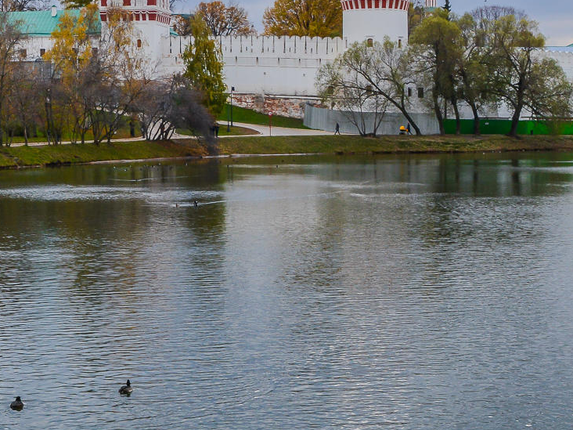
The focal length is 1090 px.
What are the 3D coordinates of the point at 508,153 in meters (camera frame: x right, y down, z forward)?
(15.98, -4.38, 77.65)

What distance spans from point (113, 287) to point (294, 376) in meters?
7.60

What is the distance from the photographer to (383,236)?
28.4 meters

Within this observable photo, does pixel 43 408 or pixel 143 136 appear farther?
pixel 143 136

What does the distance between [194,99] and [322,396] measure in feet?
177

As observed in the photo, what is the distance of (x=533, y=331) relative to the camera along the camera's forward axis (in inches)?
664

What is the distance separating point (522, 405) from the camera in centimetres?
1282

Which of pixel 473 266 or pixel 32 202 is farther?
pixel 32 202

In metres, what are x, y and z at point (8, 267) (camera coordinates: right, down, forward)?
(-5.84, 1.11, 23.06)

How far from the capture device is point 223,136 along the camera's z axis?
76423 millimetres

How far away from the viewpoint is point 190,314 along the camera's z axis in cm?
1835

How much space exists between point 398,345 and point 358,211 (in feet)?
62.6

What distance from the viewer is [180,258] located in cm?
2444

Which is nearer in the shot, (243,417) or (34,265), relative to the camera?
(243,417)

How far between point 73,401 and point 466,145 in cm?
6818

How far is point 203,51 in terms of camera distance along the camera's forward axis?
237 feet

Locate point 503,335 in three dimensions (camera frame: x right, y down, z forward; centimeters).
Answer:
(335, 186, 1658)

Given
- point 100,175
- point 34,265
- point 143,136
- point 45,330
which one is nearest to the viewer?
point 45,330

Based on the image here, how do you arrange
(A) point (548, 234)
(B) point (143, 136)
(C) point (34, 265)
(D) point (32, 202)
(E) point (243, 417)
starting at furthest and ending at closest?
(B) point (143, 136) → (D) point (32, 202) → (A) point (548, 234) → (C) point (34, 265) → (E) point (243, 417)

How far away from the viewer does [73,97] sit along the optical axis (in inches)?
2396

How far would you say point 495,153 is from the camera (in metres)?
77.9

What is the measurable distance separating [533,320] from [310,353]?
433 cm

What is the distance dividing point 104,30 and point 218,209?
44322 millimetres
